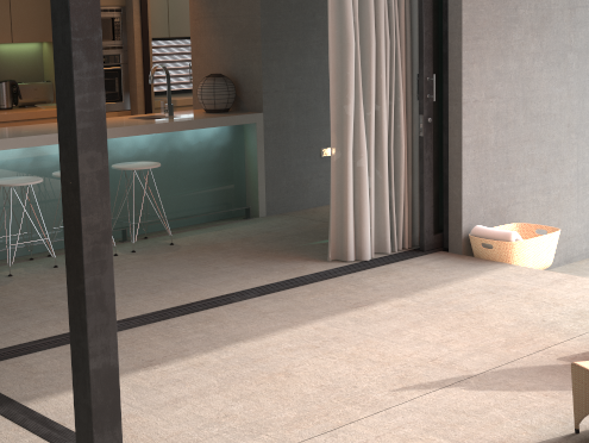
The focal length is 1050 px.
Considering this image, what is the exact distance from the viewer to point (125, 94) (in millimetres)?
10422

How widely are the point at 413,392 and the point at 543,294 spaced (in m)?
1.92

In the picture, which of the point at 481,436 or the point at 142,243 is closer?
the point at 481,436

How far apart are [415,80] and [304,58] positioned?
1898mm

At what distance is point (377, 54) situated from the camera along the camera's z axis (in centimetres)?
727

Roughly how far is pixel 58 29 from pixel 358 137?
12.9ft

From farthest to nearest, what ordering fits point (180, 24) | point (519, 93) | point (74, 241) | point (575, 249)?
point (180, 24) > point (575, 249) > point (519, 93) > point (74, 241)

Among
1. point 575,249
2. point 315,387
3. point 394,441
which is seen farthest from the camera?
point 575,249

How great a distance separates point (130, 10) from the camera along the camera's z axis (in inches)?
403

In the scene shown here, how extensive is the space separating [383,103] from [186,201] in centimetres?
219

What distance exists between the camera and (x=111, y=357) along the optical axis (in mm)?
3736

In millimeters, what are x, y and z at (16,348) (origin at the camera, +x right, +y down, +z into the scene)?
(-1466, 666, 5552)

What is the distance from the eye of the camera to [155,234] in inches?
334

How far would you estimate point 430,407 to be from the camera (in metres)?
4.65

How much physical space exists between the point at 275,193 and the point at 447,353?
4.02 metres

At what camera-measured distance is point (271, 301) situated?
6.44 m

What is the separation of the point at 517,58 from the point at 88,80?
4858mm

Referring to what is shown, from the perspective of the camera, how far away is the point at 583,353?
17.5ft

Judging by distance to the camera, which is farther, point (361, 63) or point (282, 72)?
point (282, 72)

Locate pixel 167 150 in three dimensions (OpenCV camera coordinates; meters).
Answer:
(-1.04, -0.58, 8.55)

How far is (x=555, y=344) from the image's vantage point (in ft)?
18.0

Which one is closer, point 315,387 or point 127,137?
point 315,387

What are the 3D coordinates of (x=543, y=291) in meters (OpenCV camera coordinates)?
(1.54, 0.43, 6.54)
